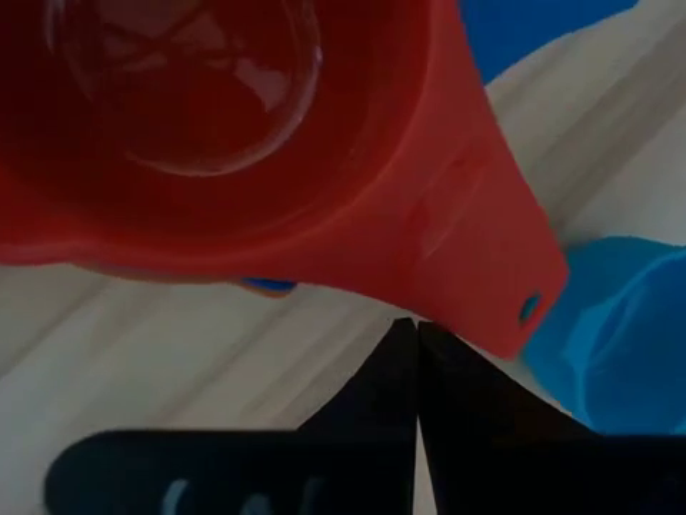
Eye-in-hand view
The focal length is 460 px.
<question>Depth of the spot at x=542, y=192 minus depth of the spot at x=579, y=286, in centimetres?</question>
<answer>My estimate is 2.2 cm.</answer>
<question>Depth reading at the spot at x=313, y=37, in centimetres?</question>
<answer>About 11.8 cm.</answer>
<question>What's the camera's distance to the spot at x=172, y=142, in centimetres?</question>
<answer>Its depth is about 11.8 cm.</answer>
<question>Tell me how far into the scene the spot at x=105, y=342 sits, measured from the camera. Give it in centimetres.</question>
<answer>Estimated at 13.2 cm.</answer>
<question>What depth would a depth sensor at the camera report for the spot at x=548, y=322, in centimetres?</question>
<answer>I'd estimate 13.9 cm.</answer>
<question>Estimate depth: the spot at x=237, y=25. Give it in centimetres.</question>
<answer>Estimated at 11.5 cm.</answer>
